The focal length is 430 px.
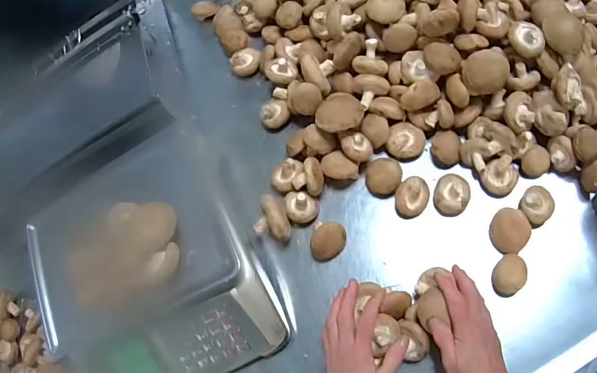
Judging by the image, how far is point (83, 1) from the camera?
35.13 inches

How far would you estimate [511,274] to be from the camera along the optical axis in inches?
19.17

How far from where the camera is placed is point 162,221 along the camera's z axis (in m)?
0.508

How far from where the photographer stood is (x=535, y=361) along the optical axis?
1.541ft

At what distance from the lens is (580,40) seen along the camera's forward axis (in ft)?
1.543

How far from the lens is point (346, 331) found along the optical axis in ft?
1.608

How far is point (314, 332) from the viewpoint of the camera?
56.0 centimetres
